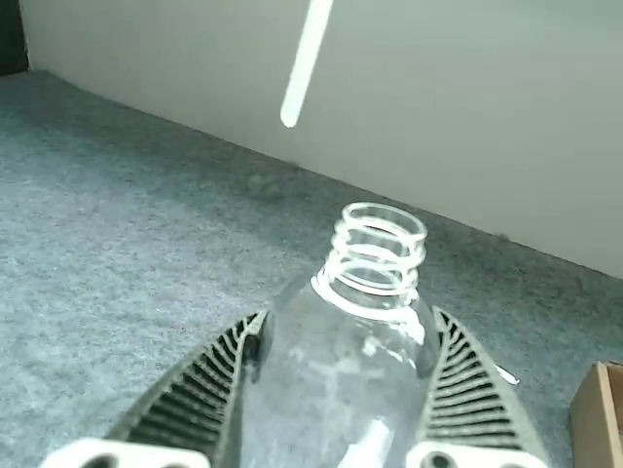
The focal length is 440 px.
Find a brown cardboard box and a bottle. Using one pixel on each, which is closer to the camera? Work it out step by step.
Brown cardboard box: pixel (598, 400), depth ≈ 23.9 cm
Bottle: pixel (334, 395), depth ≈ 9.7 cm
Compare the depths: 9.7 < 23.9
Answer: bottle
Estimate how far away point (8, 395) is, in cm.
22.8
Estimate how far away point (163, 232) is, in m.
0.371
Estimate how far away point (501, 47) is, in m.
0.382
